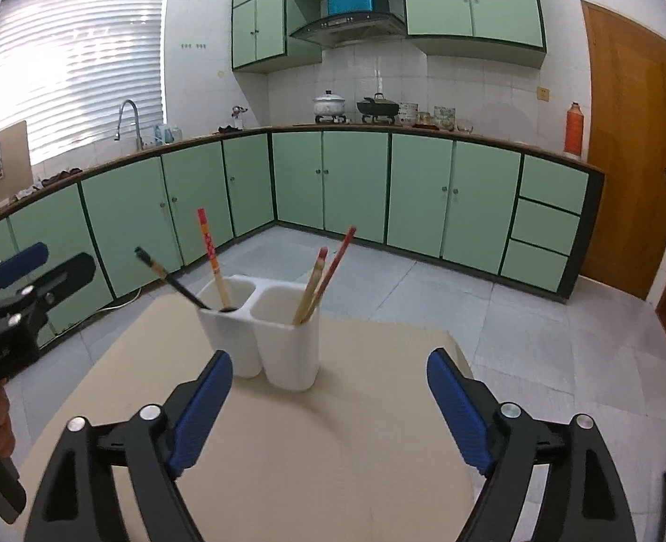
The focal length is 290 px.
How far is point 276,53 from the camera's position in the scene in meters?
1.670

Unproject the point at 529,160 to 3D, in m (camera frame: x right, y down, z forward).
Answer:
(0.957, -0.542, 1.096)

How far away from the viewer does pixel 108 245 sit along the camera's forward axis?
1173 mm

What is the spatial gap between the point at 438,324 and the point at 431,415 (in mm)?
968

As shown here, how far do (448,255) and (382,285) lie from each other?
0.460 metres

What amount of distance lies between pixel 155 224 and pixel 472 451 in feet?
5.533

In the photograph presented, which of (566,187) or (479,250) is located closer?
(566,187)

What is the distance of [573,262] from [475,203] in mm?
654

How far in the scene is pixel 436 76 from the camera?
62.15 inches

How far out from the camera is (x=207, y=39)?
1.623 meters

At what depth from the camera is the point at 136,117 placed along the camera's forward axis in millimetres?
1362

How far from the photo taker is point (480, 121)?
5.149 feet

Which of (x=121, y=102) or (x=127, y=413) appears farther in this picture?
(x=121, y=102)

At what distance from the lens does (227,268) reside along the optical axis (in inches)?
65.99

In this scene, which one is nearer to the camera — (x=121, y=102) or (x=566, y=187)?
(x=566, y=187)

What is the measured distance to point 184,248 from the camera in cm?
157.4

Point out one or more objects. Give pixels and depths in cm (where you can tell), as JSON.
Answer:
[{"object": "white two-compartment utensil holder", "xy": [278, 330], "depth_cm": 28.7}, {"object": "tiled floor", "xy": [541, 330], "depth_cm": 111.5}, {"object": "red-topped chopstick", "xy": [211, 254]}, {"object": "beige table", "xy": [292, 461], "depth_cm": 26.2}]

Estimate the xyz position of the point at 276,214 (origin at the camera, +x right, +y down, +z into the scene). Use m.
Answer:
(-0.451, -0.450, 2.257)
